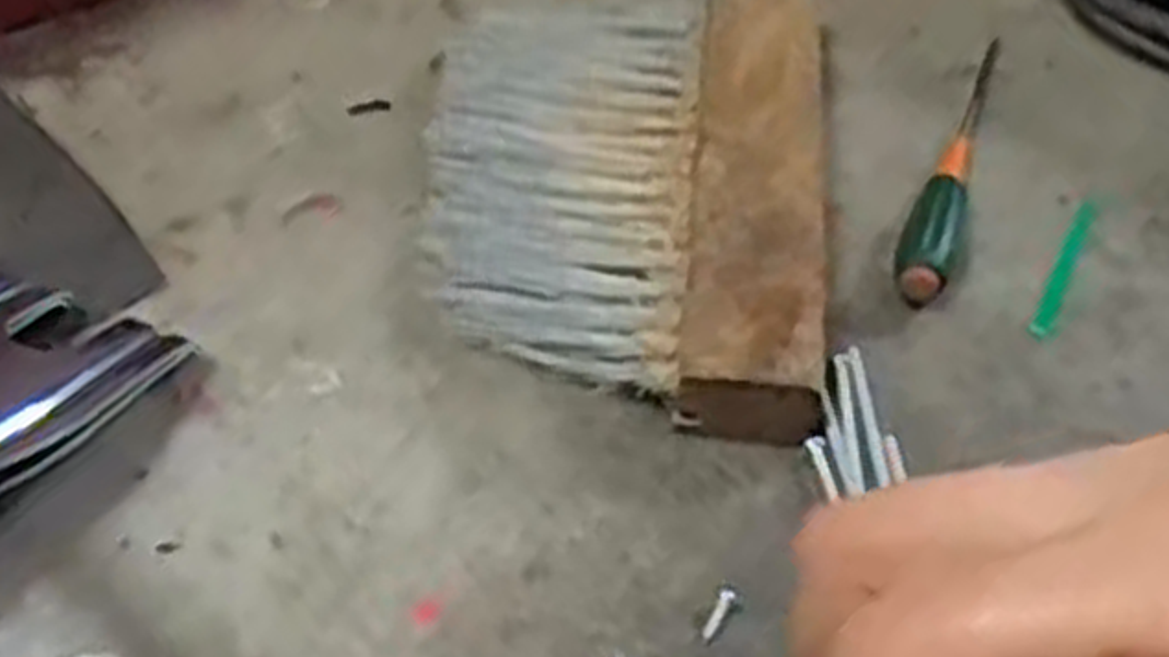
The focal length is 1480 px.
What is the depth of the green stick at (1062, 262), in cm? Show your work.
Edges: (1089, 201), (1037, 338)
Actual size parallel to the image plane ≈ 4.4 cm
Size in the image = √((1089 - 1037)² + (338 - 201)²) = 147 px
Distance from the camera = focal length × actual size / size in the image = 1480 × 4.4 / 147 = 44.3 cm
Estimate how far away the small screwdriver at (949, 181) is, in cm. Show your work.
Edges: (1001, 42), (902, 302)
Actual size parallel to the image plane ≈ 8.7 cm
Size in the image = √((1001 - 902)² + (302 - 42)²) = 278 px
Distance from the camera = focal length × actual size / size in the image = 1480 × 8.7 / 278 = 46.3 cm
